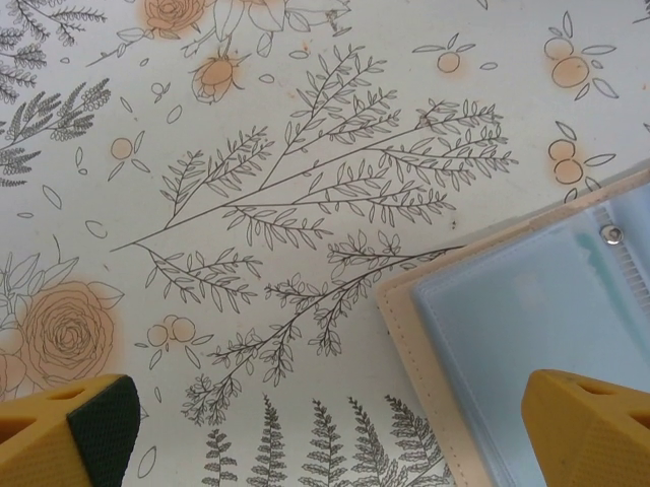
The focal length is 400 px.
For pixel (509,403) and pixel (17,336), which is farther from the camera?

pixel (17,336)

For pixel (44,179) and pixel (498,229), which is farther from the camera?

pixel (44,179)

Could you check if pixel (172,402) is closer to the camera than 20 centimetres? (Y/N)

Y

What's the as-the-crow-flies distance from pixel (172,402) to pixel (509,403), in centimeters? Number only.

12.0

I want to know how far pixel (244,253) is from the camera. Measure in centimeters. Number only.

15.1

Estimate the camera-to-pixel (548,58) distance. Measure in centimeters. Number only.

14.5

